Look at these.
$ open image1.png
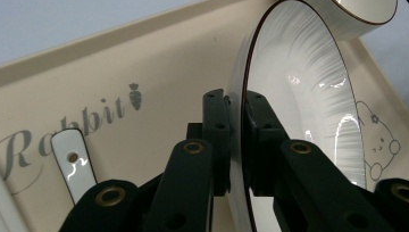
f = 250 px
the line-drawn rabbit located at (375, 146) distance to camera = 25.3 centimetres.
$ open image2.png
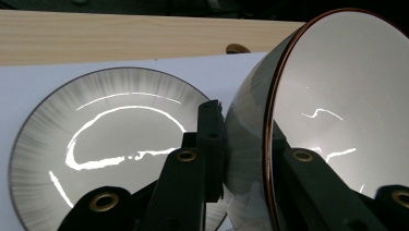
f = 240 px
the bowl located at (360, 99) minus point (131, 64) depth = -13.6 centimetres.
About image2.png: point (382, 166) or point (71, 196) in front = Point (382, 166).
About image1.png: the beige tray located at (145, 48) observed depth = 19.0 centimetres.
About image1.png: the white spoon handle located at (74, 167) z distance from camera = 15.4 centimetres.
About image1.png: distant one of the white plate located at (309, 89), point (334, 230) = The white plate located at (309, 89).
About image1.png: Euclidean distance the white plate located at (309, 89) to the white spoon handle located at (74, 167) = 17.9 centimetres.
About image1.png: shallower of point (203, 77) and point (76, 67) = Point (76, 67).
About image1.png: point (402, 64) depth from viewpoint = 31.6 centimetres.
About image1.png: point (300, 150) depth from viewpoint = 7.4 centimetres.
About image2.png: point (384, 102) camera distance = 13.9 centimetres.
